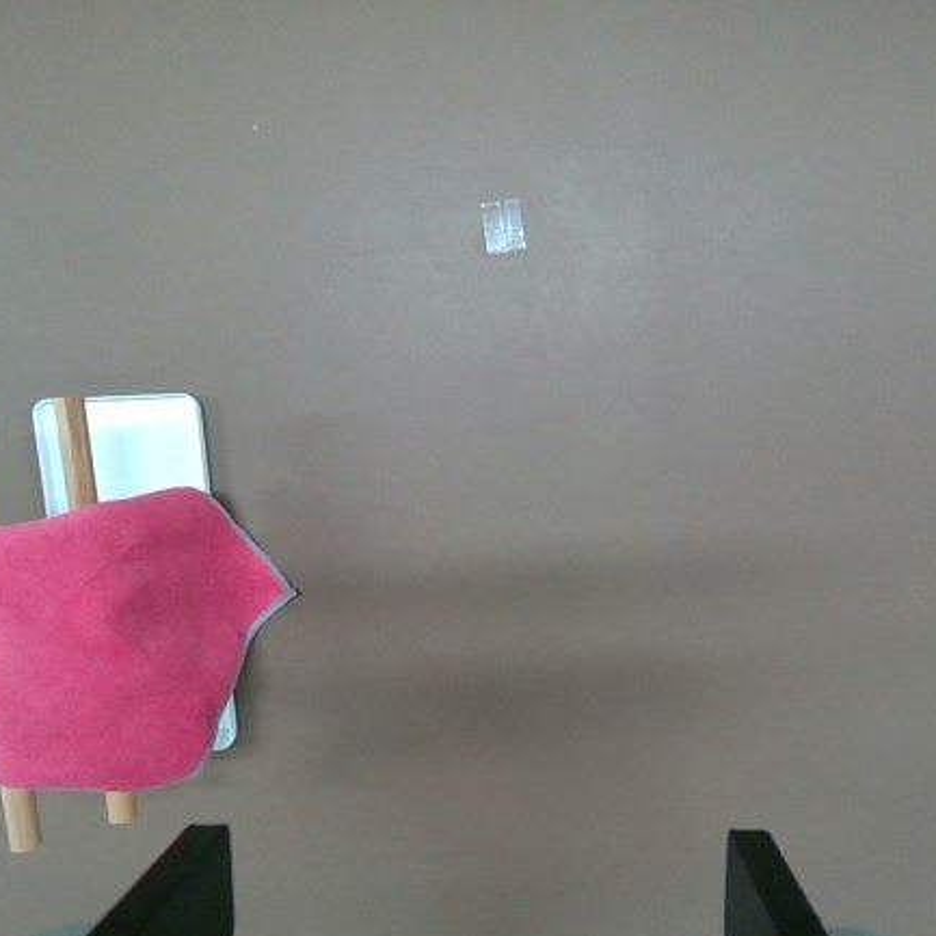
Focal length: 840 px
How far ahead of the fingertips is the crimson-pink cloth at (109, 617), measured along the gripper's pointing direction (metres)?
About 0.284 m along the axis.

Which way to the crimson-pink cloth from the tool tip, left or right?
Looks like left.

